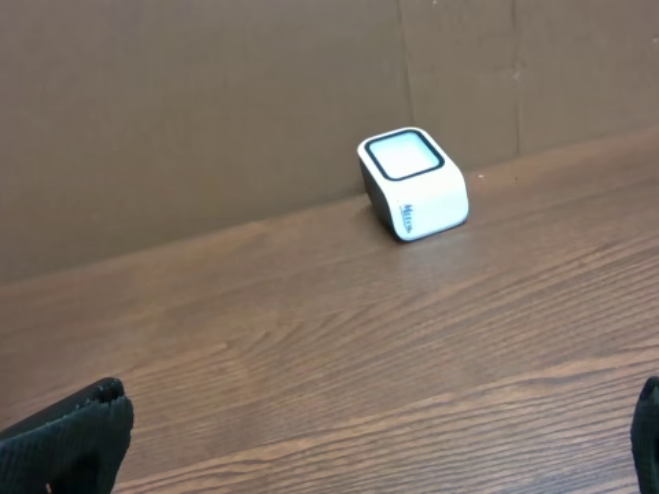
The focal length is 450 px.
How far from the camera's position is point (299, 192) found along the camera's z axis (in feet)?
2.10

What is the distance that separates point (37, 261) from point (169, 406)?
1.478 ft

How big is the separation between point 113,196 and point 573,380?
0.59 m

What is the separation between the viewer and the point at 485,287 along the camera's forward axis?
39.1 cm

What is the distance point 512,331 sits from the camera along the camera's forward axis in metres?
0.34

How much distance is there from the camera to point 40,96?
0.56 metres

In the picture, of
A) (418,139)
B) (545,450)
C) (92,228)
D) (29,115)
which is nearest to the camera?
(545,450)

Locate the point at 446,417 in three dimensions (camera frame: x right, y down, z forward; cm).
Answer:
(7.7, 11.1, 28.6)

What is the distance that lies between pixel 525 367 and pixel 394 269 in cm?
17.2

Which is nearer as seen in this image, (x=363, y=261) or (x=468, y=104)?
(x=363, y=261)

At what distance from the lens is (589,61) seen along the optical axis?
1.881ft

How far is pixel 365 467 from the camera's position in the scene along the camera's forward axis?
10.61 inches

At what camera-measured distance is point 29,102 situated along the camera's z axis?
1.860ft

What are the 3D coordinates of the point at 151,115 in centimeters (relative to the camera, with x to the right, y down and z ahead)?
(-22.5, -16.7, 58.0)

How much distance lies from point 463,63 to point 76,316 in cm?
55.8

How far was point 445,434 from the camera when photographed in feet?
0.90

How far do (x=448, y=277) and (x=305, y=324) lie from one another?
0.14 m

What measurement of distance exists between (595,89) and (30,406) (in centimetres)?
74.5

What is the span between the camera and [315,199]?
25.43 inches

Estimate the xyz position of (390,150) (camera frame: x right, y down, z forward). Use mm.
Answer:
(71, -112, 514)

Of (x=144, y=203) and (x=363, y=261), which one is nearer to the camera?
(x=363, y=261)

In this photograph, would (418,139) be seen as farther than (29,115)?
No

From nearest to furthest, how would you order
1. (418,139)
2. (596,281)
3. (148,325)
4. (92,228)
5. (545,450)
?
(545,450) < (596,281) < (148,325) < (418,139) < (92,228)
